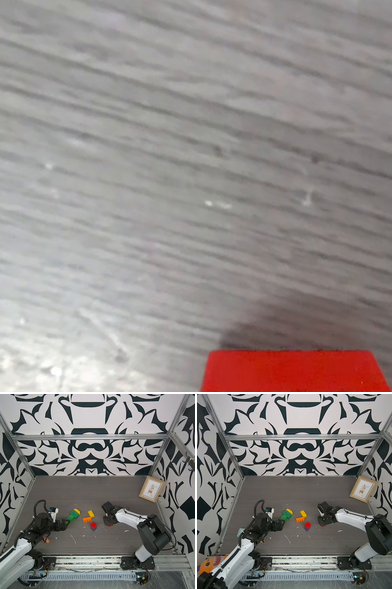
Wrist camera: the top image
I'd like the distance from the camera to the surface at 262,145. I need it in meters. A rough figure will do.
roughly 0.10 m
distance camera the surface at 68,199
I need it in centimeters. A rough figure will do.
roughly 10 cm
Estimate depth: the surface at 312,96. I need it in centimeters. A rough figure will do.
roughly 9 cm
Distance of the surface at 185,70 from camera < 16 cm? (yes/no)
yes
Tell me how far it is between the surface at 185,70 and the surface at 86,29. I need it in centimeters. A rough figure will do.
roughly 2 cm
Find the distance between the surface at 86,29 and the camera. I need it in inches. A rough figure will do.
roughly 4 in
